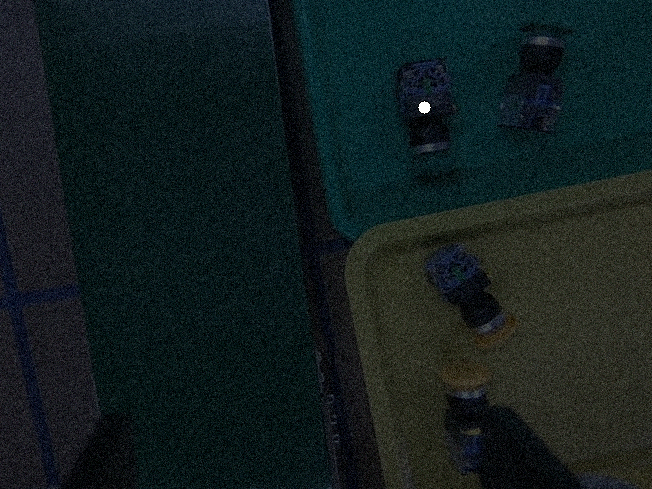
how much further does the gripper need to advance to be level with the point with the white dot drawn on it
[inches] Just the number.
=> 10.4
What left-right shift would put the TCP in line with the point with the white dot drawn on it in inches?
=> right by 4.2
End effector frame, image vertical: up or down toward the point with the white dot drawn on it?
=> up
